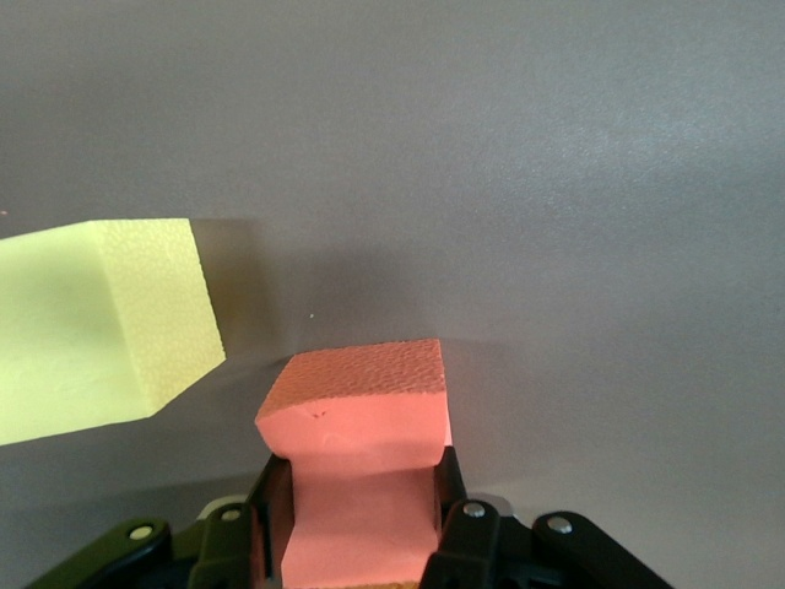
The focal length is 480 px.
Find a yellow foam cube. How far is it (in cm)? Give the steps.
Position in the image: (111, 330)
Edges: (79, 223), (116, 421)
Size in pixels = √((116 − 79)² + (421 − 223)²) = 201 px
True size ≈ 5.9 cm
Depth = focal length × true size ÷ size in pixels = 480 × 5.9 ÷ 201 = 14.1 cm
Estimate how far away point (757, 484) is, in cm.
20.0
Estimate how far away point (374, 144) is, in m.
0.185
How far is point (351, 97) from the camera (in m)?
0.182
